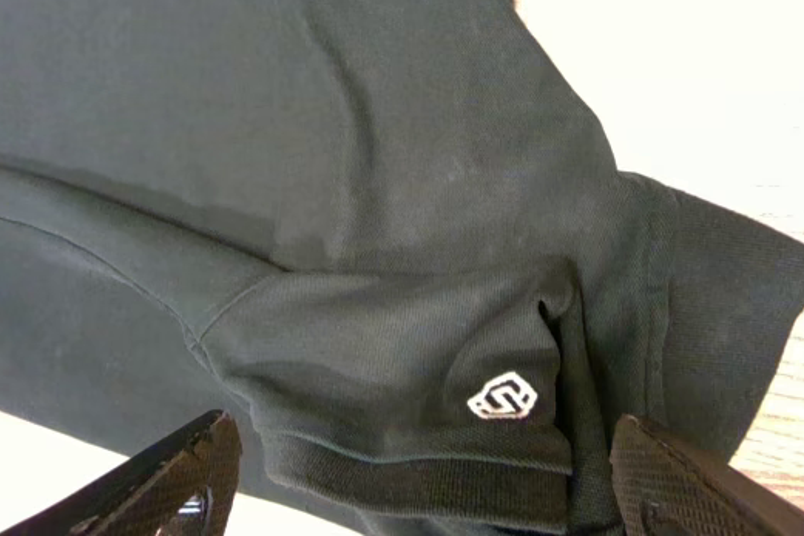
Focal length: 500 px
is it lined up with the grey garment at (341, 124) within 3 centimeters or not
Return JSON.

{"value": false}

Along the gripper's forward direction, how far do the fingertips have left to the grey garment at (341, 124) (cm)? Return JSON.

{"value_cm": 16}

